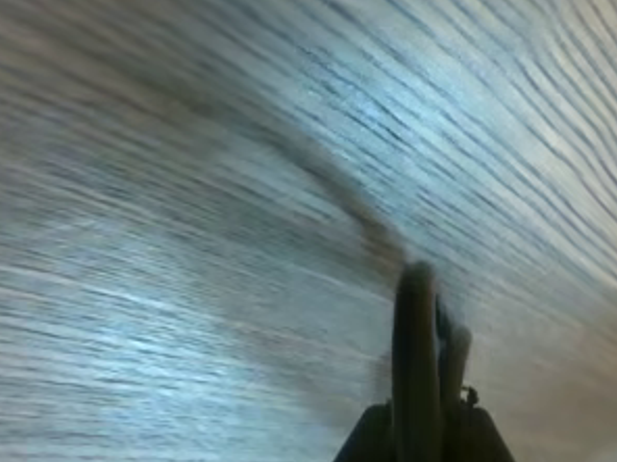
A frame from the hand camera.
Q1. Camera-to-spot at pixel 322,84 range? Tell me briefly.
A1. I'd say 0.100 m.

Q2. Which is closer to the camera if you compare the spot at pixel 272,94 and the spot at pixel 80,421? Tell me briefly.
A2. That's the spot at pixel 272,94.

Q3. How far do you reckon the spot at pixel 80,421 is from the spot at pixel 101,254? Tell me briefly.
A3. Somewhere around 0.037 m.

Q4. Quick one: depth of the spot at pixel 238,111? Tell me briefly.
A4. Maybe 0.098 m.

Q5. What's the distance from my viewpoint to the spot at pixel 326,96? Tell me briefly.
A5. Close to 0.102 m.

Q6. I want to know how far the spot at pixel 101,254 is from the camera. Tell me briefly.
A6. The camera is 0.104 m from the spot at pixel 101,254.

